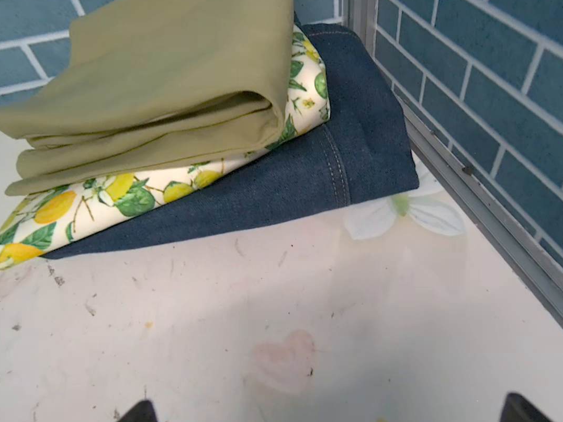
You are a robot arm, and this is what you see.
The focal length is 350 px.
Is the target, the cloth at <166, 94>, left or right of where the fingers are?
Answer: Left
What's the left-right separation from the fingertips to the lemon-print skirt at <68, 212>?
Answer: Left 15 centimetres
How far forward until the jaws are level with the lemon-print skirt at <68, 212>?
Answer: About 12 centimetres
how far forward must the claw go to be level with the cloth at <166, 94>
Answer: About 14 centimetres
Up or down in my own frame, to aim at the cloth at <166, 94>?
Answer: Up
